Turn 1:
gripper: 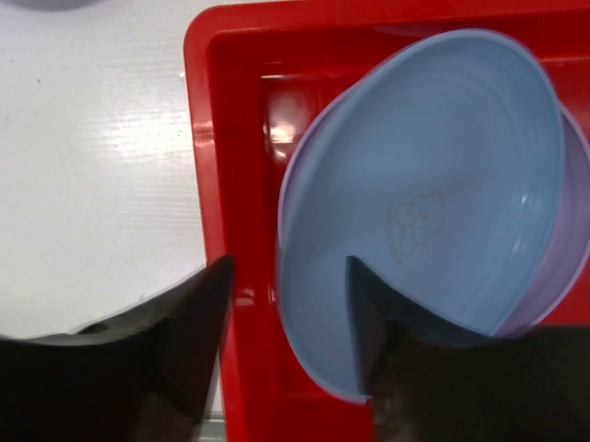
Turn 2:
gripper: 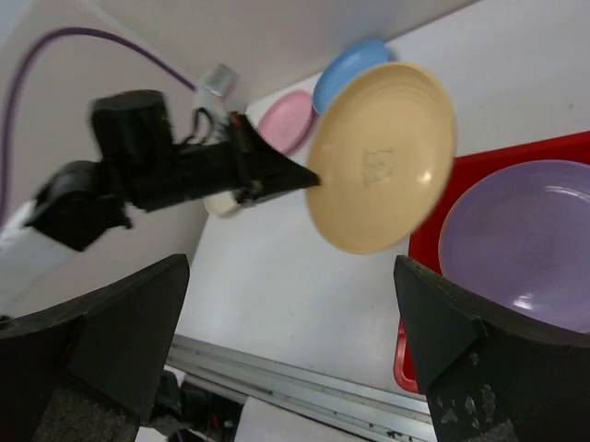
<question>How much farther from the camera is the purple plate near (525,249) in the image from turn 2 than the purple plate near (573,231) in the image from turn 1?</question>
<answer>6.1 inches</answer>
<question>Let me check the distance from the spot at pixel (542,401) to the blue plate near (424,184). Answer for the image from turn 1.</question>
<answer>About 8.4 inches</answer>
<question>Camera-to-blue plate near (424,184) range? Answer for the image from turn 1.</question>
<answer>About 9.1 inches</answer>
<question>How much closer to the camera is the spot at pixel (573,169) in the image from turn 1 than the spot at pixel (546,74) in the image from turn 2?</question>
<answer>11.2 inches</answer>
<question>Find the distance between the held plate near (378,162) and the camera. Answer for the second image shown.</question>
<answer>About 15.2 inches</answer>
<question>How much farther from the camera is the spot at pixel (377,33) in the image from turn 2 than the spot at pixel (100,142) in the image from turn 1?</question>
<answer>20.5 inches</answer>
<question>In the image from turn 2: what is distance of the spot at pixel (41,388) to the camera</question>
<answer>About 2.6 inches</answer>
